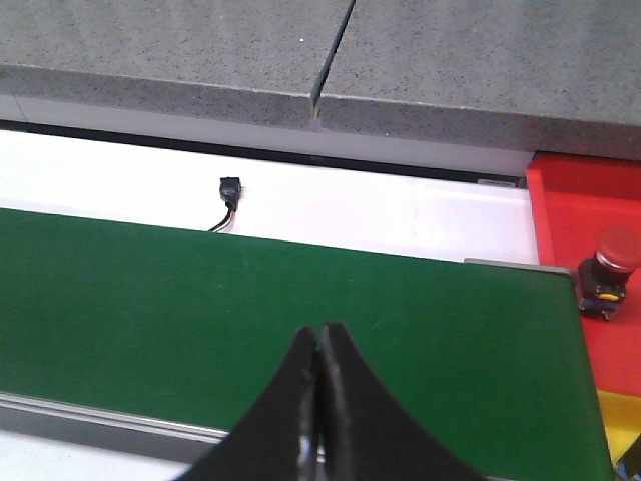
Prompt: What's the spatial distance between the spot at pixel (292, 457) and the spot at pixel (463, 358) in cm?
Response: approx. 27.4 centimeters

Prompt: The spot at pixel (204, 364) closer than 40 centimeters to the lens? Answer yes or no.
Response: yes

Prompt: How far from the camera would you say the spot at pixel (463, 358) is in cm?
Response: approx. 31.5 centimeters

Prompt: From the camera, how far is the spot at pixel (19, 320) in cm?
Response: approx. 33.8 centimeters

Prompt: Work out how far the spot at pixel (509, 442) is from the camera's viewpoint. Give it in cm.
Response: approx. 28.0 centimeters

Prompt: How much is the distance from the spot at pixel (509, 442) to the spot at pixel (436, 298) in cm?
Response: approx. 10.0 centimeters

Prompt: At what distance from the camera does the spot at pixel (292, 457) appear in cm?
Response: approx. 6.4 centimeters

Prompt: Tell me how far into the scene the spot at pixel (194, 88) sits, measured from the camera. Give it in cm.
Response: approx. 49.4 centimeters

